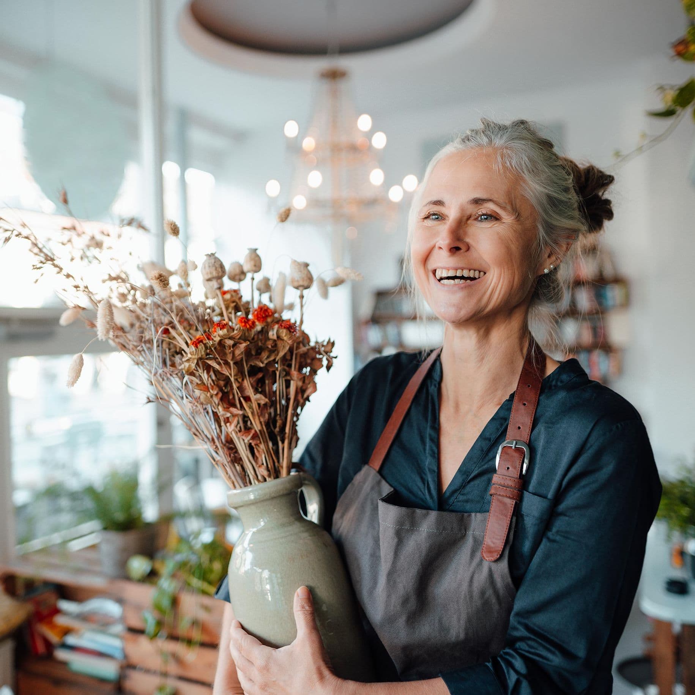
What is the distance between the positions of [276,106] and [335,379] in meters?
2.52

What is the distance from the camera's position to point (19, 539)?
2.40 metres

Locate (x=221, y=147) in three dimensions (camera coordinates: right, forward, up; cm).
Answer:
(-124, 610, 196)

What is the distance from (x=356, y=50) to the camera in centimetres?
471

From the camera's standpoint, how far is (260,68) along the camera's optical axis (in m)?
4.56

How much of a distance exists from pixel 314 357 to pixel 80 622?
1.77m

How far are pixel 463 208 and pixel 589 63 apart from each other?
421 cm

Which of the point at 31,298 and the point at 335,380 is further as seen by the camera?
the point at 335,380

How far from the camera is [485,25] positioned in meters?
3.76

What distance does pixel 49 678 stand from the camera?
213 centimetres

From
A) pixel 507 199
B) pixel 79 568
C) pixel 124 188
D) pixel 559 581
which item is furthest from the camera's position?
pixel 124 188

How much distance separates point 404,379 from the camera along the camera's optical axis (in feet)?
4.16

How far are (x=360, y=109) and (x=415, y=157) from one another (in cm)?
65

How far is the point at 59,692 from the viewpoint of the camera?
211 cm

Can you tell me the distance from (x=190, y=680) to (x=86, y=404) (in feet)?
5.29

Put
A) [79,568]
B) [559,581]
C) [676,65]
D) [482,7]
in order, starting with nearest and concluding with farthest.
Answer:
1. [559,581]
2. [79,568]
3. [482,7]
4. [676,65]

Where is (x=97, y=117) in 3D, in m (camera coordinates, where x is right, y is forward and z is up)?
(-1.14, 2.83, 1.05)

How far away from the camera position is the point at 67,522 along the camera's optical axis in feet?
8.59

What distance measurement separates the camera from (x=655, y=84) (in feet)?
14.3

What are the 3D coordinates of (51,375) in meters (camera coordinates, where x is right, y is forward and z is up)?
(-1.27, 2.66, -0.12)

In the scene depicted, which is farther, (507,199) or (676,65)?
(676,65)

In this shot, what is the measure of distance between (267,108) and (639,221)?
3224 millimetres
